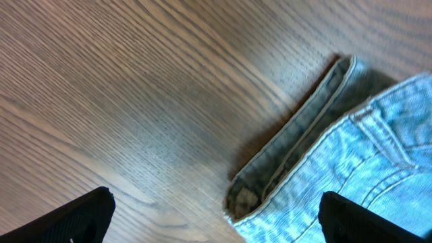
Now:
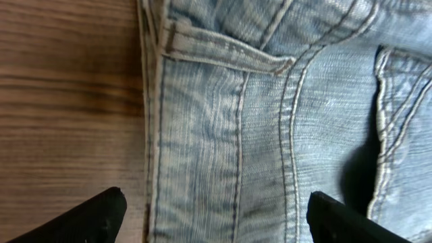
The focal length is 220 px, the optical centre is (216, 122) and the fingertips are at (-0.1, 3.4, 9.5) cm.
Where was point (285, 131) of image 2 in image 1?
[369, 199]
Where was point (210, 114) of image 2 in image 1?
[342, 160]
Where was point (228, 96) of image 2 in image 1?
[357, 158]
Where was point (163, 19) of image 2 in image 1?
[367, 103]
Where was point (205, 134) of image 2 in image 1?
[332, 168]
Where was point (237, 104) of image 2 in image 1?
[358, 165]
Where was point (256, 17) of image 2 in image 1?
[419, 137]
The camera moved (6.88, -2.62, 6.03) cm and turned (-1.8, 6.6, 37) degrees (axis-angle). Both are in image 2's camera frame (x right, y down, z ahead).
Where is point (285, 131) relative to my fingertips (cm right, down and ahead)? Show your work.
In image 1: (369, 199)
Lens distortion: small
Corrected for the turn = (369, 199) rotated by (1.8, -6.6, -37) degrees = (347, 95)
Shift in x = 347 − 285 = 62 px
Pixels from centre = 347 − 216 = 131 px
Depth = (focal length × move right − pixels from centre × move ahead) / shift = (220 × 6.88 − 131 × 6.03) / 62 = (1513.6 − 789.93) / 62 = 723.67 / 62 = 11.7 cm
Right of the camera = (x − centre x) × depth / focal length = (285 − 216) × 11.7 / 220 = 3.7 cm
Down from the camera = (y − centre y) × depth / focal length = (131 − 122) × 11.7 / 220 = 0.5 cm
Offset = (right, down, depth) − fingertips = (3.7, 0.5, 11.7) − (-0.1, 3.4, 9.5) = (3.8, -2.9, 2.2) cm
Would closing now pinch that exact spot? no
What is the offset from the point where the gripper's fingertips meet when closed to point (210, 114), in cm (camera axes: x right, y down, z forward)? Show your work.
In image 1: (342, 160)
Lens distortion: small
Corrected for the turn = (342, 160) rotated by (1.8, -6.6, -37) degrees = (307, 80)
Shift in x = 307 − 210 = 97 px
Pixels from centre = 307 − 216 = 91 px
Depth = (focal length × move right − pixels from centre × move ahead) / shift = (220 × 6.88 − 91 × 6.03) / 97 = (1513.6 − 548.73) / 97 = 964.87 / 97 = 9.9 cm
Right of the camera = (x − centre x) × depth / focal length = (210 − 216) × 9.9 / 220 = -0.3 cm
Down from the camera = (y − centre y) × depth / focal length = (114 − 122) × 9.9 / 220 = -0.4 cm
Offset = (right, down, depth) − fingertips = (-0.3, -0.4, 9.9) − (-0.1, 3.4, 9.5) = (-0.2, -3.8, 0.4) cm
Would closing now pinch that exact spot? no
